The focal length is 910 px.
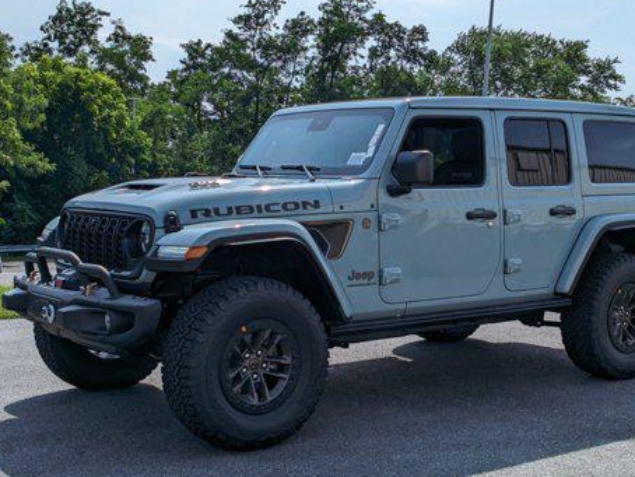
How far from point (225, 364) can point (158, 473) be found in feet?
2.17

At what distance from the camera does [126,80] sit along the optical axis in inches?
2023

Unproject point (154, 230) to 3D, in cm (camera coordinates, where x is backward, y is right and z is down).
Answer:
(-502, -89, -5)

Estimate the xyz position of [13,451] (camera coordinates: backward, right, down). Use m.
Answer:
(-5.00, -1.65, 1.16)

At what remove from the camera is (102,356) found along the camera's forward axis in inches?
252

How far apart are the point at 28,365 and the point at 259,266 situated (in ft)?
9.17

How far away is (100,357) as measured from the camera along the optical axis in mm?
6375

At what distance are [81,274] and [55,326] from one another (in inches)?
13.0

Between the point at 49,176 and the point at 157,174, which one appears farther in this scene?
the point at 157,174

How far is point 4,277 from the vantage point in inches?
637

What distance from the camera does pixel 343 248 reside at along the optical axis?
215 inches

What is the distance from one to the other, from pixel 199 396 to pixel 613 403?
2928 millimetres

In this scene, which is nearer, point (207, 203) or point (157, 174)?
point (207, 203)

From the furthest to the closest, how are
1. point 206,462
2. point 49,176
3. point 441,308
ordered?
point 49,176
point 441,308
point 206,462

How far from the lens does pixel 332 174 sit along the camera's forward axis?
581cm

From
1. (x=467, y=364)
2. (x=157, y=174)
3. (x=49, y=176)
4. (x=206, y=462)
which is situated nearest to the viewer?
(x=206, y=462)

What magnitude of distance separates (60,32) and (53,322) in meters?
50.1

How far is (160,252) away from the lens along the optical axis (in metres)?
4.84

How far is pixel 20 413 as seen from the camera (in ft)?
19.1

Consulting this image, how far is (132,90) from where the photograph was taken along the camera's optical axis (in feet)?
171

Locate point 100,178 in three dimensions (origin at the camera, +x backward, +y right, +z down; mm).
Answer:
(-38823, -9229, -2554)

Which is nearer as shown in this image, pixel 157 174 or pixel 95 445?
pixel 95 445

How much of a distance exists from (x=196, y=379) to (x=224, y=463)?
47cm
